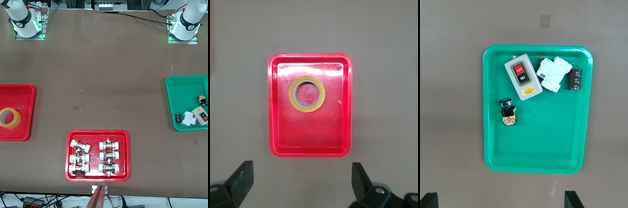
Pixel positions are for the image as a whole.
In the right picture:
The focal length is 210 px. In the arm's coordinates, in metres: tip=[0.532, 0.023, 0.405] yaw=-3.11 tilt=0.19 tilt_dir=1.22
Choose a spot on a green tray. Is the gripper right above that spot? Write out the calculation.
Green tray: at (536, 145)
Going straight down, the gripper lands at: (522, 101)
Error right in the image ~ 0.035 m
Error up in the image ~ -0.132 m
Image right, in the arm's axes = (cos(yaw), sin(yaw)) = (cos(-3.11), sin(-3.11)) = (-1.000, -0.032)
Image up, in the arm's axes = (-sin(yaw), cos(yaw)) = (0.032, -1.000)
Move = error right * image right + error up * image up = 0.035 * (-1.000, -0.032) + (-0.132) * (0.032, -1.000) = (-0.039, 0.131) m
Target = tip + move = (0.532, 0.023) + (-0.039, 0.131) = (0.493, 0.154) m
Distance to move = sqrt((-0.039)**2 + 0.131**2) = 0.137 m
Lined up (within 0.02 m)? 0.137 >= 0.02, so no
